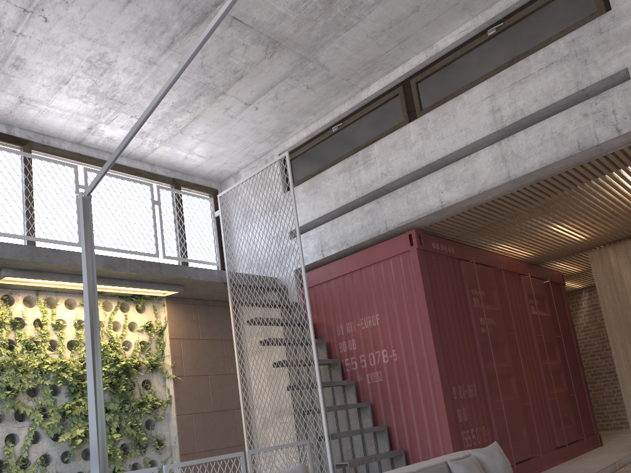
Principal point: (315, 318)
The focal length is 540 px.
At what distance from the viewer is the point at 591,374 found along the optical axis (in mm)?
12083

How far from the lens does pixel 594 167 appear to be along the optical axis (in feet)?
17.7

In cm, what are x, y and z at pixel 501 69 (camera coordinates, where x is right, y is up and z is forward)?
(192, 255, 556)

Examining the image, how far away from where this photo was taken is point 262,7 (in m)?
5.18

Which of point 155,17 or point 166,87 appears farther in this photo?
point 155,17

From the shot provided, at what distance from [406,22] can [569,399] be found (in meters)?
6.10

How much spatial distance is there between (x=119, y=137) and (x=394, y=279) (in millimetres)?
4005

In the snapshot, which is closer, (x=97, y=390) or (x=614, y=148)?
(x=97, y=390)

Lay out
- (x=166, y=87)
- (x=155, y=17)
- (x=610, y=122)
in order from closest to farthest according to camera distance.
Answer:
(x=166, y=87) < (x=610, y=122) < (x=155, y=17)

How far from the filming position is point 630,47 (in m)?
4.68

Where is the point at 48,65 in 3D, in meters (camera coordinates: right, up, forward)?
(-2.74, 2.59, 5.55)

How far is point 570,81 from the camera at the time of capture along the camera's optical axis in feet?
16.5

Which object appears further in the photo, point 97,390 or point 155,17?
point 155,17

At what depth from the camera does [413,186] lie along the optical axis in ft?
20.2

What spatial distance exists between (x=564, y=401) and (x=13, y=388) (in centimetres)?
760

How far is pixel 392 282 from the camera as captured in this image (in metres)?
6.46

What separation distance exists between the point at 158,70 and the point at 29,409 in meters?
3.93

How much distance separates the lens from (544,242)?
7834 mm

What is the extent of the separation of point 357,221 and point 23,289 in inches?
156

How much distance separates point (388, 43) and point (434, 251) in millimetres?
2375

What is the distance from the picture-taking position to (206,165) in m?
8.08

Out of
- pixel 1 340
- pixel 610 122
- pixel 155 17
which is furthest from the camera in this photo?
pixel 1 340

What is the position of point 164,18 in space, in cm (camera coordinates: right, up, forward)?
(-144, 286, 515)
